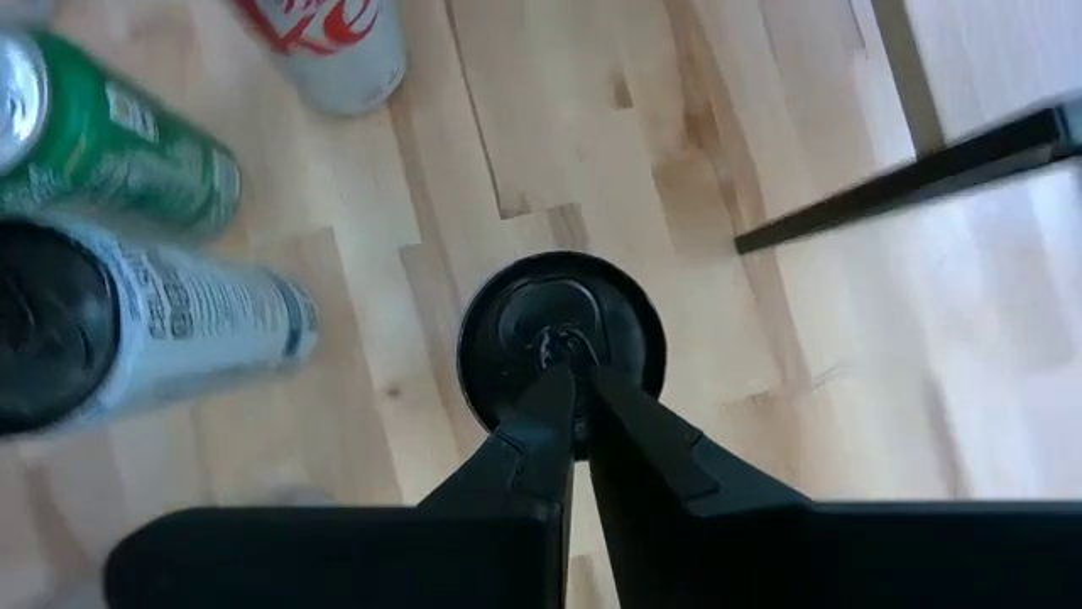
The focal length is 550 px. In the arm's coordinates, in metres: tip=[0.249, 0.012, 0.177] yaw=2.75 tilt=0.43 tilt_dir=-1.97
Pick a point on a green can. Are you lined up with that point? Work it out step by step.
Green can: at (98, 149)
Spot straight below the gripper: (556, 359)
Error right in the picture ≈ -0.158 m
Error up in the picture ≈ 0.073 m
Picture right, in the arm's axes = (cos(yaw), sin(yaw)) = (cos(2.75), sin(2.75)) = (-0.924, 0.382)
Picture up, in the arm's axes = (-sin(yaw), cos(yaw)) = (-0.382, -0.924)
Move = error right * picture right + error up * picture up = -0.158 * (-0.924, 0.382) + 0.073 * (-0.382, -0.924) = (0.118, -0.128) m
New position = tip + move = (0.249, 0.012) + (0.118, -0.128) = (0.367, -0.116) m
Length of the move = sqrt(0.118^2 + (-0.128)^2) = 0.174 m
Lined up (within 0.02 m)? 0.174 >= 0.02, so no
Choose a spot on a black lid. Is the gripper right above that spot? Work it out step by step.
Black lid: at (58, 296)
Spot straight below the gripper: (556, 359)
Error right in the picture ≈ -0.127 m
Error up in the picture ≈ 0.020 m
Picture right, in the arm's axes = (cos(yaw), sin(yaw)) = (cos(2.75), sin(2.75)) = (-0.924, 0.382)
Picture up, in the arm's axes = (-sin(yaw), cos(yaw)) = (-0.382, -0.924)
Move = error right * picture right + error up * picture up = -0.127 * (-0.924, 0.382) + 0.020 * (-0.382, -0.924) = (0.110, -0.067) m
New position = tip + move = (0.249, 0.012) + (0.110, -0.067) = (0.359, -0.055) m
Length of the move = sqrt(0.110^2 + (-0.067)^2) = 0.129 m
Lined up (within 0.02 m)? 0.129 >= 0.02, so no
